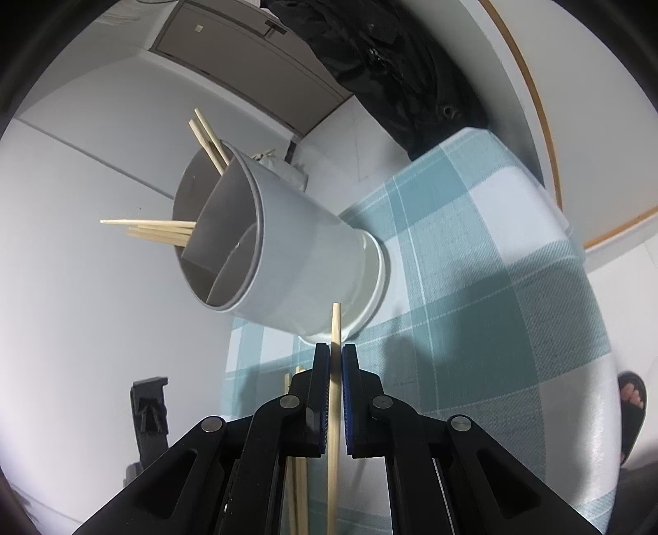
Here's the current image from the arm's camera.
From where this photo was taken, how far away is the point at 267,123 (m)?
About 2.039 meters.
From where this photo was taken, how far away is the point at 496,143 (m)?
About 0.162 meters.
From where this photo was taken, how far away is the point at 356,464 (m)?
About 0.152 meters.
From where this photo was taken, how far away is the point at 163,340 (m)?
About 0.921 meters.
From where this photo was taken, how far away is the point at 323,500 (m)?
About 0.153 meters.
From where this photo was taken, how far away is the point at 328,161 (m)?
About 1.486 meters.
